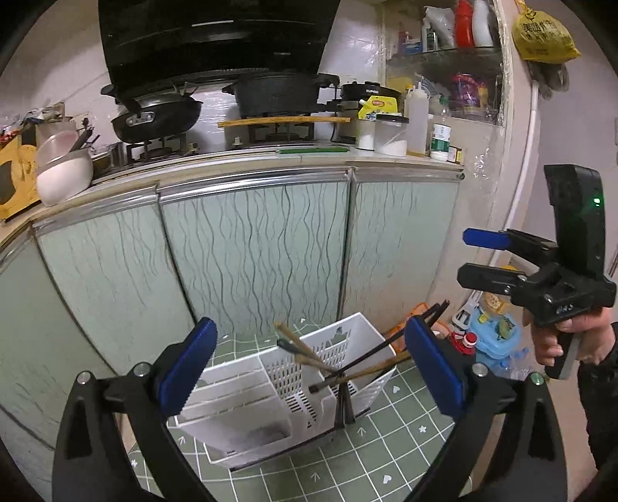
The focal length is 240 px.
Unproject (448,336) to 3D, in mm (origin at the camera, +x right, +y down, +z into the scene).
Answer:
(465, 281, 657)

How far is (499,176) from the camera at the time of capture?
1.673 feet

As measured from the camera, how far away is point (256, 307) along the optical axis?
2.168 ft

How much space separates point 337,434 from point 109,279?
64.0cm

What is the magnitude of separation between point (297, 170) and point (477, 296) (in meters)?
0.747

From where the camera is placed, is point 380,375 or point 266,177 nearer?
point 380,375

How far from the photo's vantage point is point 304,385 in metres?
0.302

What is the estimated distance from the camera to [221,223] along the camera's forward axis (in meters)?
0.514

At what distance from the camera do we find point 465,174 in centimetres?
64.9

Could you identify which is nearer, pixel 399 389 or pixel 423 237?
pixel 399 389

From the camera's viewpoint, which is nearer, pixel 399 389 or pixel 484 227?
pixel 399 389

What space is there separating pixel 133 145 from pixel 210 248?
0.515 m

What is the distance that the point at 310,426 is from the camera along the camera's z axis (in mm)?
230

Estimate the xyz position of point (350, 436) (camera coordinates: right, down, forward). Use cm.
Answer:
(6.6, 29.3, 28.7)

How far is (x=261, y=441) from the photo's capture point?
0.209 meters

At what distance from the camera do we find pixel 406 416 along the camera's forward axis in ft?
1.024

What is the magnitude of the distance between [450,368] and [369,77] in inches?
50.72

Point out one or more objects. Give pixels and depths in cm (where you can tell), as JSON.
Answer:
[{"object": "white bowl", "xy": [64, 177]}, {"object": "blue container", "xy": [491, 336], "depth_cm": 65.8}, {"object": "black pot", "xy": [278, 96], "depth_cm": 60.3}, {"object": "wok", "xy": [154, 115], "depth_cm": 47.1}, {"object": "green checked cloth", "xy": [386, 443], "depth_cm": 27.0}, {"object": "white slotted utensil caddy", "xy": [270, 390], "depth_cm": 20.0}]
